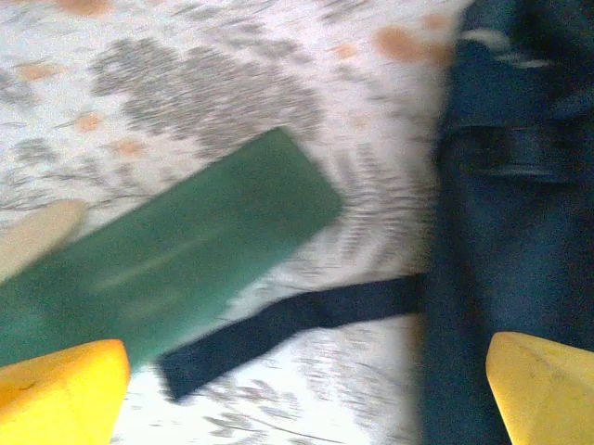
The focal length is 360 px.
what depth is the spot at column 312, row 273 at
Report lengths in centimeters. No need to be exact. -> 22 cm.
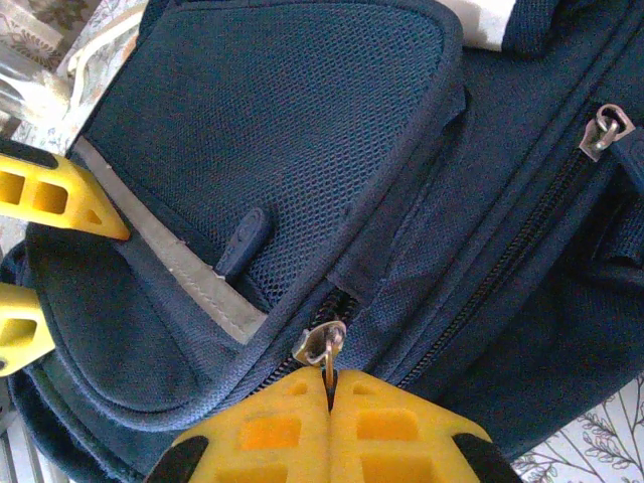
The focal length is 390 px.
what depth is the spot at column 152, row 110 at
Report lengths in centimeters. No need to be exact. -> 18 cm.
